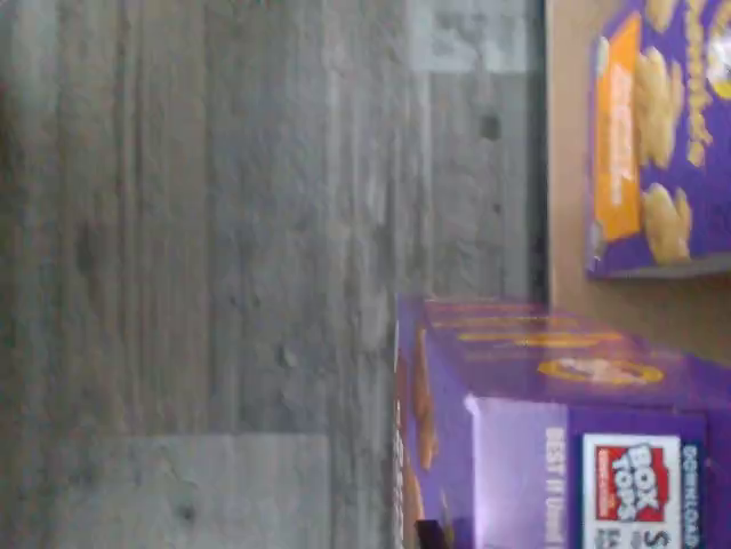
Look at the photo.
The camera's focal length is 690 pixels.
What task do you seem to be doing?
Probably moving snack boxes on or off a tan surface.
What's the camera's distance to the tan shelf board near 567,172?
From where the picture was taken, the tan shelf board near 567,172 is about 41.4cm away.
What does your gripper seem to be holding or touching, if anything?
It seems to be holding or touching the purple box at the bottom right, where a small dark tip shows against it.
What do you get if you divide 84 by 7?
Dividing 84 by 7 gives 12.
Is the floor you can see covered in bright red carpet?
No, it's grey wood-look planks.
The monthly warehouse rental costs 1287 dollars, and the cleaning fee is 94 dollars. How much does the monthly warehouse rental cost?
1287 dollars
